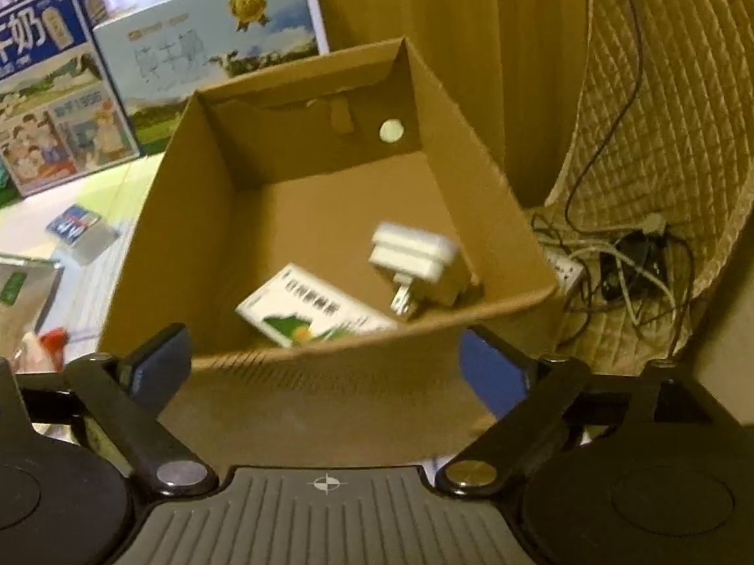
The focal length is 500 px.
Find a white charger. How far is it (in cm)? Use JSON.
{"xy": [427, 267], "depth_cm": 31.2}
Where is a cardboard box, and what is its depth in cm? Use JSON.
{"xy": [277, 169], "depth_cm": 52.4}
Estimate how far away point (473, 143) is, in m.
0.280
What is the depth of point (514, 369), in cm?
9.4
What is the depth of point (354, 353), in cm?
19.1
